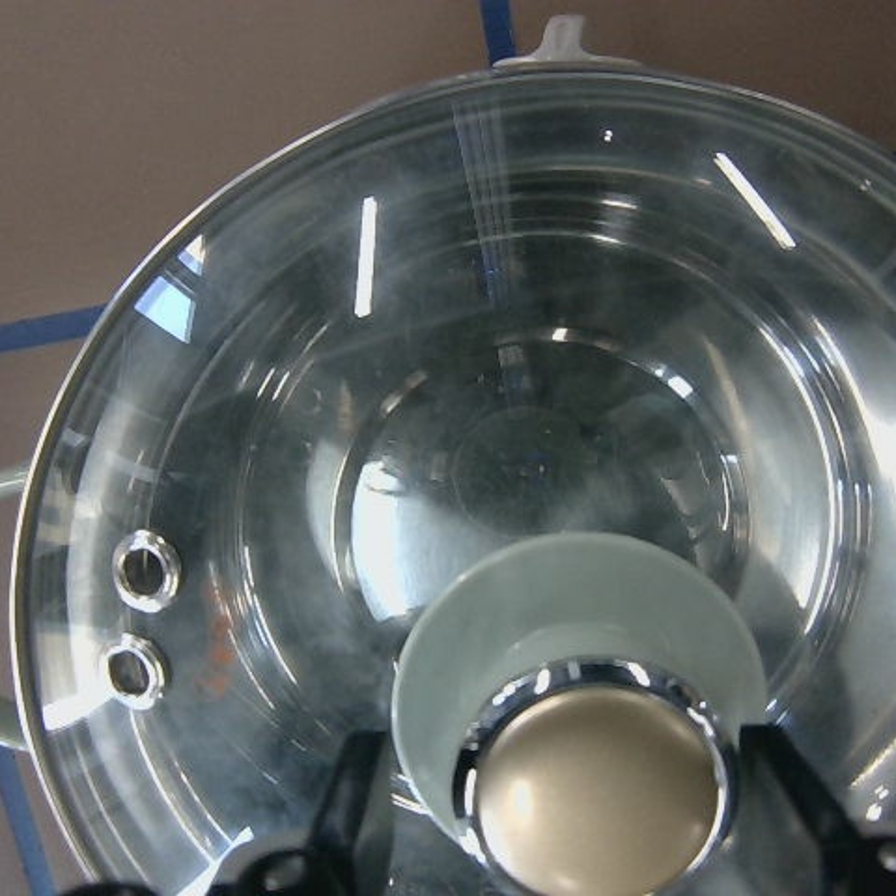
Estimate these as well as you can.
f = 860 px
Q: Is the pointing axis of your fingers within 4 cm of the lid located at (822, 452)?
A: no
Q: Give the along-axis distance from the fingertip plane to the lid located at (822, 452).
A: 0.086 m
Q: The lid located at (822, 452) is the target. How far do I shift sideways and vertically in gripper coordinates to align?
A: 0.079 m right / 0.050 m up
